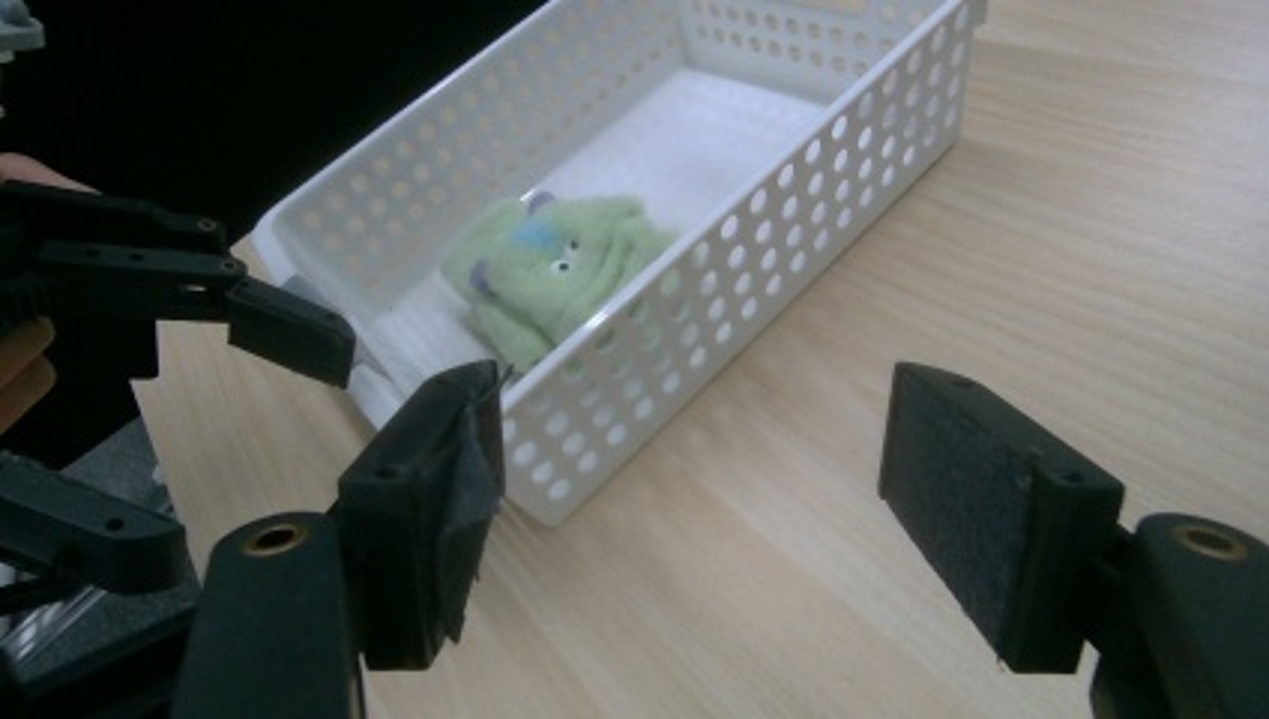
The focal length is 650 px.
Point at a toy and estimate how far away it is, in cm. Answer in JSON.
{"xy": [549, 253], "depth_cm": 29.2}
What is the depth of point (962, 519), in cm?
7.9
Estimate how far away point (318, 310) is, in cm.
20.8
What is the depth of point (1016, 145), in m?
0.296
